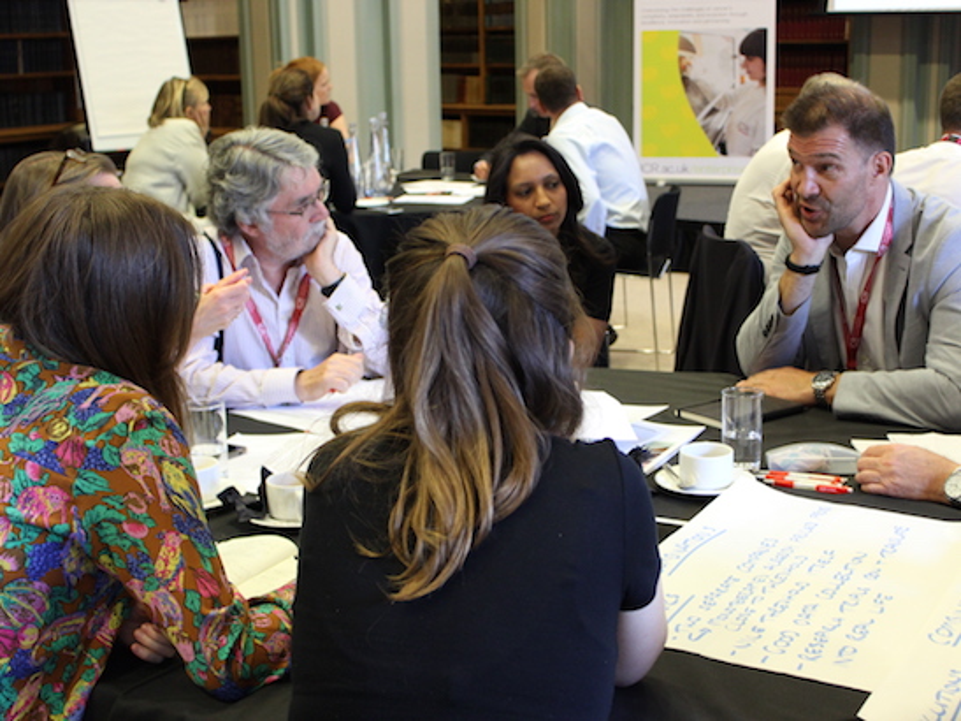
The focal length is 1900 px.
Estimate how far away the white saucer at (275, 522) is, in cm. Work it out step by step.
Opposite edges: (250, 518), (301, 527)
Actual span ≈ 7.5 cm
Span in the image = √((301 - 250)² + (527 - 518)²) = 52 px
Depth = focal length · actual span / span in the image = 1900 · 7.5 / 52 = 274.0 cm
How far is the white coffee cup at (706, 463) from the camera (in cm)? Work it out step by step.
Opposite edges: (678, 466), (735, 466)
Actual span ≈ 8.6 cm
Span in the image = 735 - 678 = 57 px
Depth = focal length · actual span / span in the image = 1900 · 8.6 / 57 = 286.7 cm
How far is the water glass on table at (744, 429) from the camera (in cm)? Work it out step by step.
Opposite edges: (743, 389), (742, 469)
Actual span ≈ 12.5 cm
Span in the image = √((743 - 742)² + (469 - 389)²) = 80 px
Depth = focal length · actual span / span in the image = 1900 · 12.5 / 80 = 296.9 cm
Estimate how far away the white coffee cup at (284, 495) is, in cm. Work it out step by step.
Opposite edges: (284, 472), (284, 521)
Actual span ≈ 7.3 cm
Span in the image = 521 - 472 = 49 px
Depth = focal length · actual span / span in the image = 1900 · 7.3 / 49 = 283.1 cm
